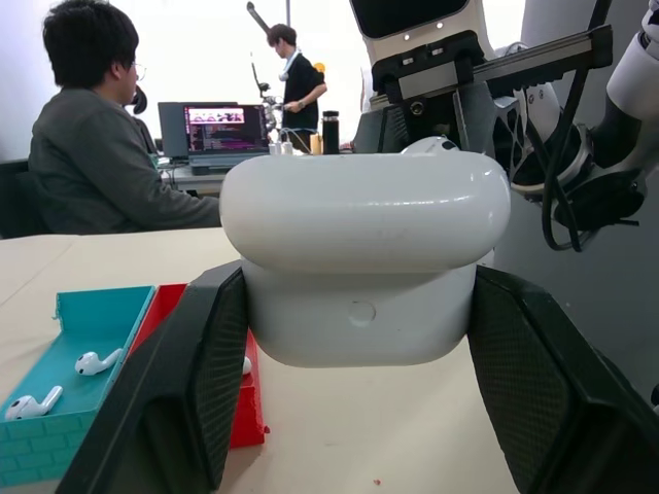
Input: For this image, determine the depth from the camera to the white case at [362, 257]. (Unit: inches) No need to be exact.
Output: The camera is 3 inches from the white case at [362, 257].
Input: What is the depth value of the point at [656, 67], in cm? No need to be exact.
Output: 26 centimeters, roughly.
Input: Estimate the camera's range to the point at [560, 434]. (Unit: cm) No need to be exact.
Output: 6 centimeters, roughly.
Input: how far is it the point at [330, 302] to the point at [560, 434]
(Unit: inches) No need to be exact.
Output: It comes to 2 inches.
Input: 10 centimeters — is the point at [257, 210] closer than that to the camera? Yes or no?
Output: yes
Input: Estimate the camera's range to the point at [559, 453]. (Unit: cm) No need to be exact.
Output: It's about 6 centimeters away.
